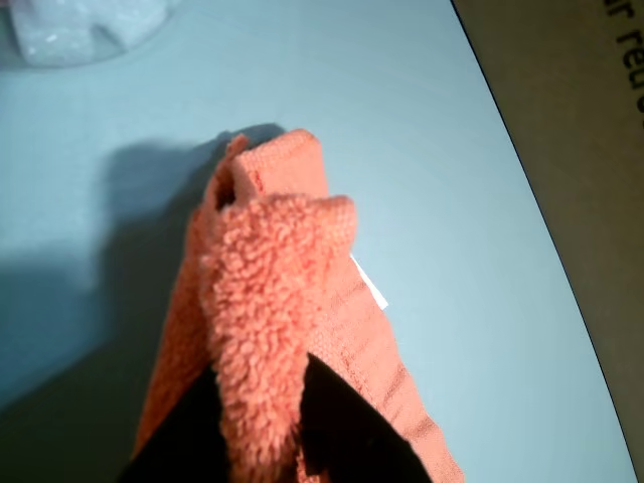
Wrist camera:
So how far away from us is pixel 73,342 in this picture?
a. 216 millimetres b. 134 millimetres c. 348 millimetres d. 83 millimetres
d.
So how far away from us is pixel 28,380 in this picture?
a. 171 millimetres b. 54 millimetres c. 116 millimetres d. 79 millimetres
d.
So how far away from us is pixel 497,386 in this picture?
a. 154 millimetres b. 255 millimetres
a.
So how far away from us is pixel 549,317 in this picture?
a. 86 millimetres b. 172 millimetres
b.
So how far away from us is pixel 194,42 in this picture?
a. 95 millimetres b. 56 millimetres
a.
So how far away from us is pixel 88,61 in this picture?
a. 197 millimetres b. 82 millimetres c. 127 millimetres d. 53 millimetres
b.
